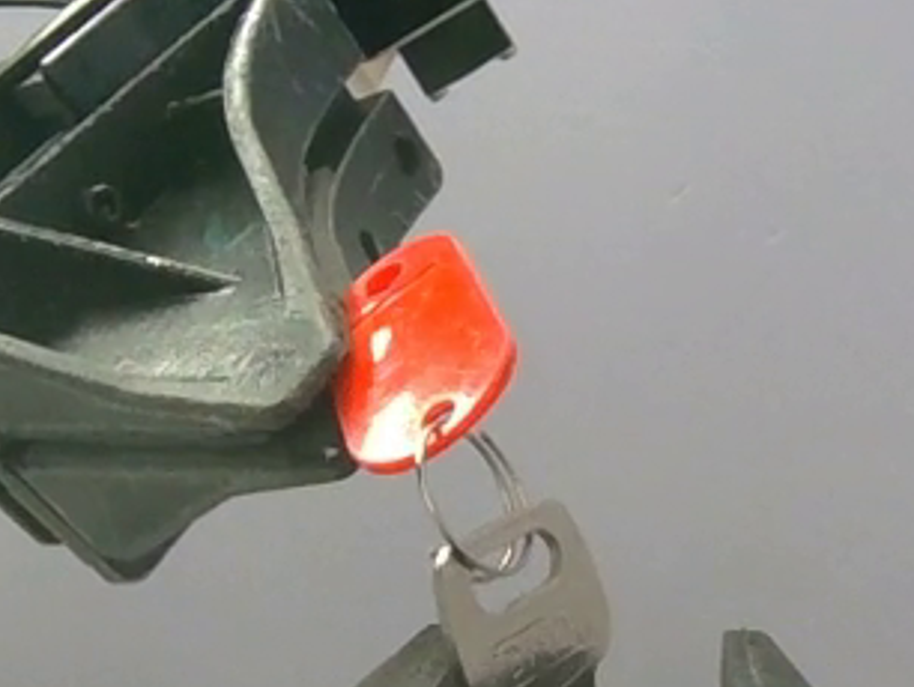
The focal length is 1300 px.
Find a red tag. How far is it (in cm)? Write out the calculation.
Location: (428, 342)
Endpoints: (335, 396), (495, 308)
Span in the image = √((495 - 335)² + (396 - 308)²) = 183 px
True span ≈ 2.1 cm
Depth = focal length × true span / span in the image = 1300 × 2.1 / 183 = 14.9 cm
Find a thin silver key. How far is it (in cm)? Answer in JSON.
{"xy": [536, 646], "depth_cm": 13.2}
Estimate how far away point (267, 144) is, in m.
0.194
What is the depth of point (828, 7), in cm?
64.3
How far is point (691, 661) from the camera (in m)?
0.722
